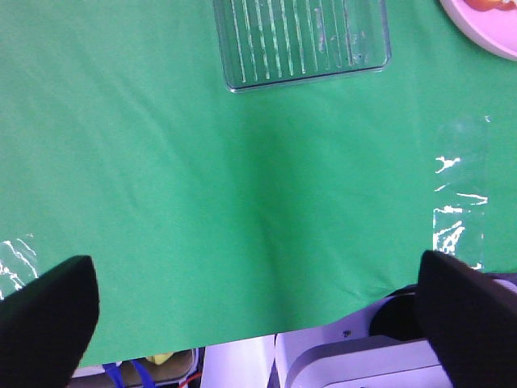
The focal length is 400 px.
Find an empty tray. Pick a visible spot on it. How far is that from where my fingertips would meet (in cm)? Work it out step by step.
Where the fingertips would meet: pixel (256, 281), depth ≈ 12.1 cm
Empty tray: pixel (304, 41), depth ≈ 36.4 cm
Forward = object depth - fingertip depth = 36.4 - 12.1 = 24.3 cm
Right of the fingertips ≈ 4.3 cm
Down from the fingertips ≈ -15.4 cm
Total distance = √(forward² + right² + down²) = √(24.3² + 4.3² + (-15.4)²) = 29.1 cm
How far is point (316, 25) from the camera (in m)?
0.36
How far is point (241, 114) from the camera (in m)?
0.37
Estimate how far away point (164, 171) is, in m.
0.37
